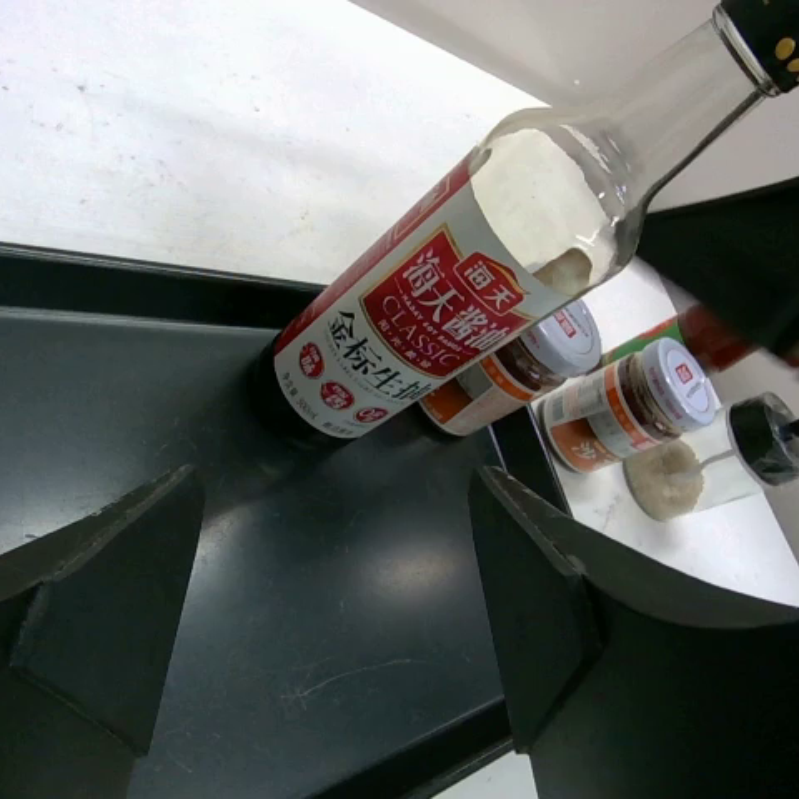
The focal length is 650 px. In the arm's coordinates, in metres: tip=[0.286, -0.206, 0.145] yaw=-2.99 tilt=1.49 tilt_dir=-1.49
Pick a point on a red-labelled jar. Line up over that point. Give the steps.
Red-labelled jar: pixel (645, 403)
Where the gripper would land: (127, 613)
Gap right in the image ≈ 0.266 m
Gap up in the image ≈ 0.153 m
Image right, in the arm's axes = (cos(yaw), sin(yaw)) = (cos(-2.99), sin(-2.99)) = (-0.989, -0.151)
Image up, in the arm's axes = (-sin(yaw), cos(yaw)) = (0.151, -0.989)
Move = gap right * image right + gap up * image up = 0.266 * (-0.989, -0.151) + 0.153 * (0.151, -0.989) = (-0.240, -0.191) m
New position = tip + move = (0.286, -0.206) + (-0.240, -0.191) = (0.046, -0.397) m
Length of the move = sqrt((-0.240)^2 + (-0.191)^2) = 0.307 m
Lined up already (within 0.02 m)? 0.307 >= 0.02, so no
